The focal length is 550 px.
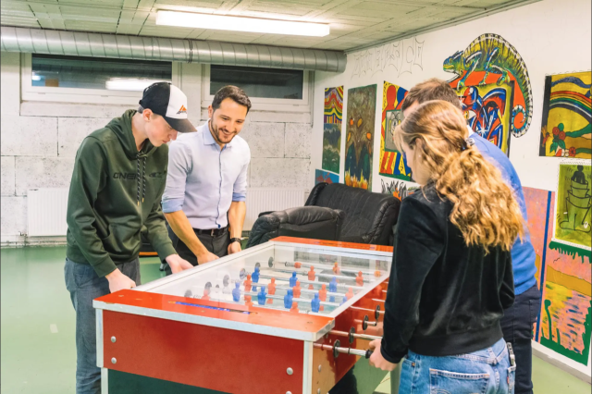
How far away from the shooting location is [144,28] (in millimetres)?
6070

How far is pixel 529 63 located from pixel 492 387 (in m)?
3.10

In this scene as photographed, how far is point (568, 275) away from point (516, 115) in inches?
49.4

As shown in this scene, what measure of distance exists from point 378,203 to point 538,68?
2160 mm

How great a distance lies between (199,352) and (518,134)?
129 inches

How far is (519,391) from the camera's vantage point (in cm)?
226

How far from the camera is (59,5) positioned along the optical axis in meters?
5.00

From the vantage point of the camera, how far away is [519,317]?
2.17 m

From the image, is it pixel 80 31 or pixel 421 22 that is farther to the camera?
pixel 80 31

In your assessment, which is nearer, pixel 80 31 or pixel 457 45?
pixel 457 45

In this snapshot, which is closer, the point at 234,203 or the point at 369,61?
the point at 234,203

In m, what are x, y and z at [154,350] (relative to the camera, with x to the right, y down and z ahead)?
(-0.48, 0.52, 1.84)

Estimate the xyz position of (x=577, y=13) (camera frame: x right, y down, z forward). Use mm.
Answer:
(1862, -1214, 3611)

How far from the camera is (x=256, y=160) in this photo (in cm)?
813

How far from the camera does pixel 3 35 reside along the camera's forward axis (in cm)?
615

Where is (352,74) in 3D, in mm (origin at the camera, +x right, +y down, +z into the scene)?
(732, -1578, 7031)

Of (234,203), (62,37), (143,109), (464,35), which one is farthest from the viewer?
(62,37)

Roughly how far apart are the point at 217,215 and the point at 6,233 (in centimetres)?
513

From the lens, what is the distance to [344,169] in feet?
23.6

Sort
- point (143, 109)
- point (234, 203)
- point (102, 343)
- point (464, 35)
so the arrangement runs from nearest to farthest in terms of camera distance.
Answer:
point (102, 343) < point (143, 109) < point (234, 203) < point (464, 35)

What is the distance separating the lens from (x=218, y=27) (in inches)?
217

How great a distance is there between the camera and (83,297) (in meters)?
2.43

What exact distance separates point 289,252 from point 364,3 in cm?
259
